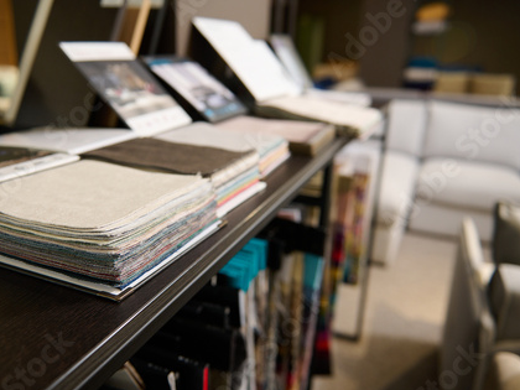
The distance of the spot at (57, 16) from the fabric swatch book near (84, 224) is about 63.4 cm.
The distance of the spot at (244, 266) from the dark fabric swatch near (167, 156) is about 22.2 cm.
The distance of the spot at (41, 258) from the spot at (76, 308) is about 8.3 cm.
